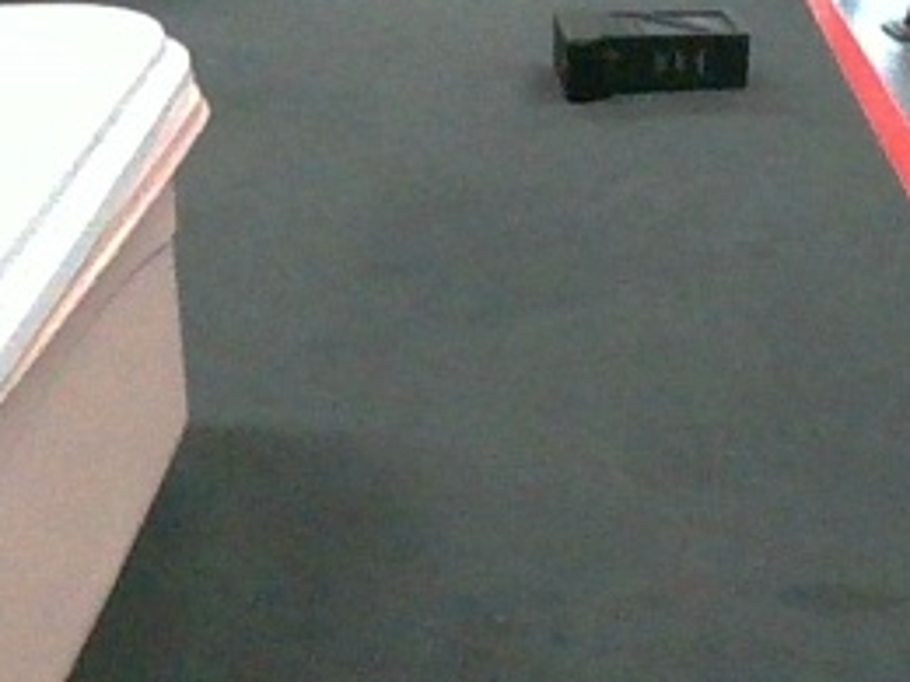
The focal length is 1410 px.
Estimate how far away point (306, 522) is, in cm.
52.6
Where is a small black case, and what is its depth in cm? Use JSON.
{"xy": [656, 57], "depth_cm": 100.4}
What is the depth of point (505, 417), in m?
0.598
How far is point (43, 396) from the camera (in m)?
0.376
